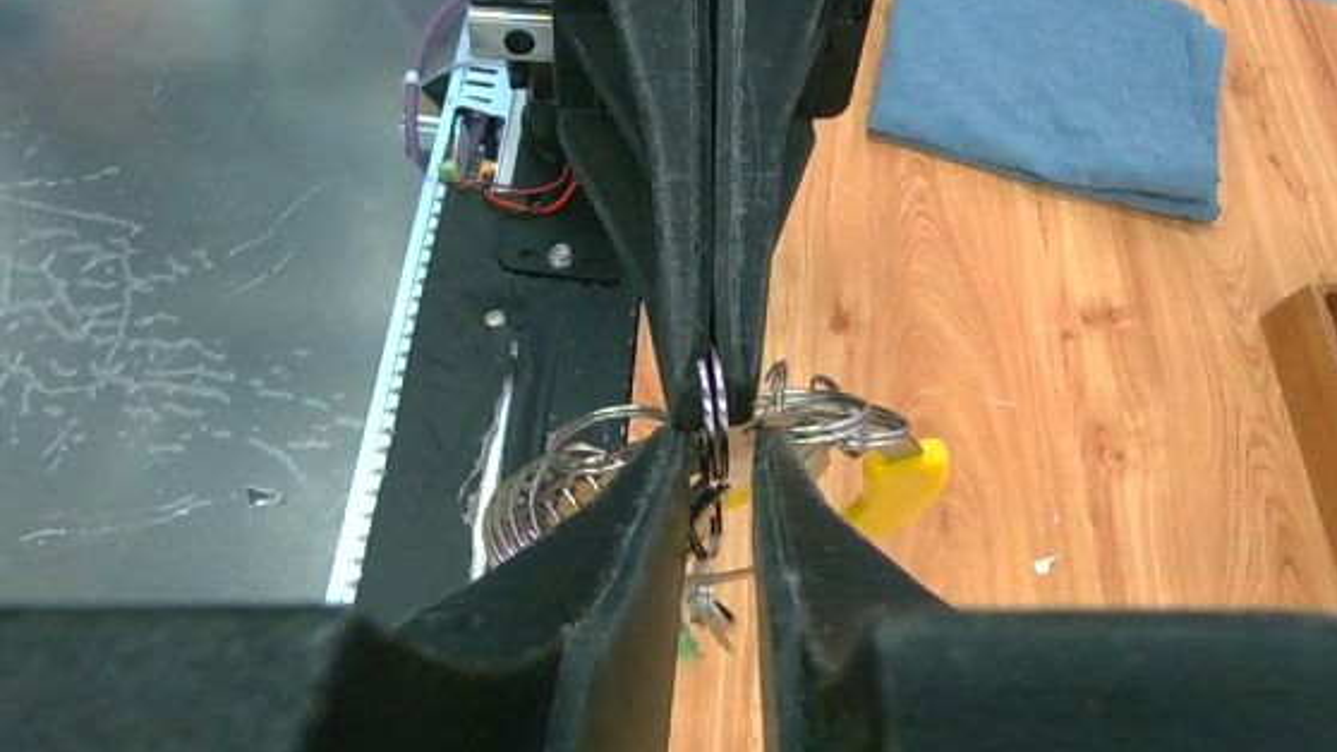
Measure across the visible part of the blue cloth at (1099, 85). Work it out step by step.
Real span ≈ 23.5 cm
Endpoints: (889, 23), (1214, 120)
Apparent span = sqrt((1214 - 889)^2 + (120 - 23)^2) = 339 px
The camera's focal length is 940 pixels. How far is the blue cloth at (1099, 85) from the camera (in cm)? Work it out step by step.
Depth = focal length * real span / apparent span = 940 * 23.5 / 339 = 65.2 cm
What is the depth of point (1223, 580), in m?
0.512
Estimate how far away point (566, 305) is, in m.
0.516
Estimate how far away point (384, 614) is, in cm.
43.0
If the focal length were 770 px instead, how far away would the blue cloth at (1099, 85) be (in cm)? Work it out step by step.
Depth = focal length * real span / apparent span = 770 * 23.5 / 339 = 53.4 cm
